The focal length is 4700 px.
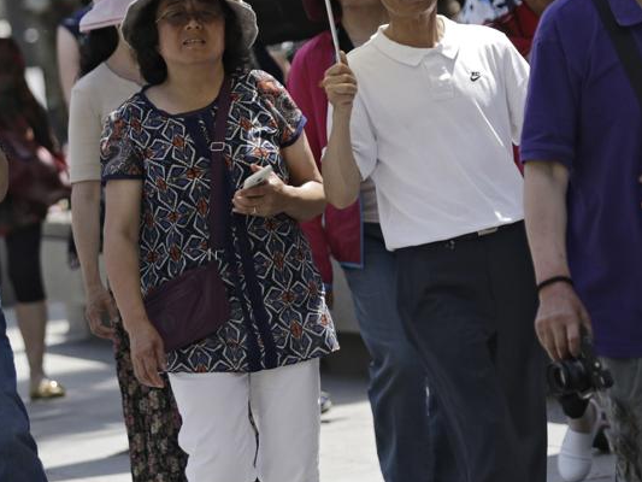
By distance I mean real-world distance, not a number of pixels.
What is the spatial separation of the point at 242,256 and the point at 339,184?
16.2 inches

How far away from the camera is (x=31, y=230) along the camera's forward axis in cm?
2350

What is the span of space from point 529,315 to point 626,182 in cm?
262

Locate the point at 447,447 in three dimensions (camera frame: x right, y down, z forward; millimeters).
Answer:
(415, 678, 15431)

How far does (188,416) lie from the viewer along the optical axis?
492 inches

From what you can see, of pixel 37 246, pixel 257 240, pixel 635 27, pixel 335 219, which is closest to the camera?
pixel 635 27

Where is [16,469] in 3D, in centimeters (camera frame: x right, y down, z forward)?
(-87, 65, 1342)

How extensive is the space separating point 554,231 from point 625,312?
372 millimetres

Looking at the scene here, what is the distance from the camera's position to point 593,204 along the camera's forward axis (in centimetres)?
1054

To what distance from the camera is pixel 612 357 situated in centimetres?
1042

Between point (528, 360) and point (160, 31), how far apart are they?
1.46 meters

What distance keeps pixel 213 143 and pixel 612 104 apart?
216 centimetres

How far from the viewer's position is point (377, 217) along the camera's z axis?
14.9 metres

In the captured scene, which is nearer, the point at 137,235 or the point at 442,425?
the point at 137,235

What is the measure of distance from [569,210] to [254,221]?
6.02 feet

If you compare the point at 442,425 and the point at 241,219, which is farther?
the point at 442,425

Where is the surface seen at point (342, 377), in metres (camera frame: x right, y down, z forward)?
(0.11, 0.71, 24.33)

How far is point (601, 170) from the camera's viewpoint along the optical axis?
1048 cm

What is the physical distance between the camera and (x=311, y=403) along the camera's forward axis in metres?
12.5

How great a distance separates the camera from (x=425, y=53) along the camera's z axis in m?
13.1

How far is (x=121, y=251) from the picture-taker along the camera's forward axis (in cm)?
1232

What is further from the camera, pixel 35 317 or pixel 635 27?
pixel 35 317

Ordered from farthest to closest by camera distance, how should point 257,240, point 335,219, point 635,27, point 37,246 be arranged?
point 37,246, point 335,219, point 257,240, point 635,27
